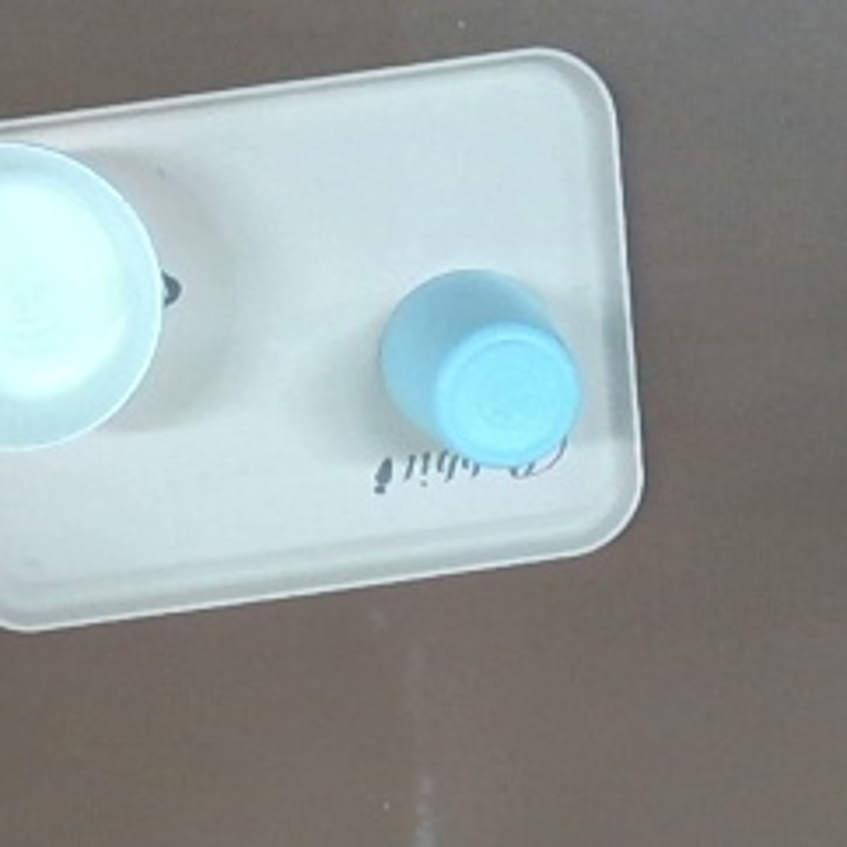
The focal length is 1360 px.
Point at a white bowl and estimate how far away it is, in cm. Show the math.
Position in the image: (5, 302)
Opposite edges: (7, 145), (7, 449)
Size in the image = 449 - 145 = 304 px
True size: about 12.0 cm
Distance from the camera = focal length * true size / size in the image = 1360 * 12.0 / 304 = 53.7 cm
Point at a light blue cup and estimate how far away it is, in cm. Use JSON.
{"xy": [481, 372], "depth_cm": 50.0}
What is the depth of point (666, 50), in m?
0.564
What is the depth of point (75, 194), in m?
0.540
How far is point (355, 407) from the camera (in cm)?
59.2
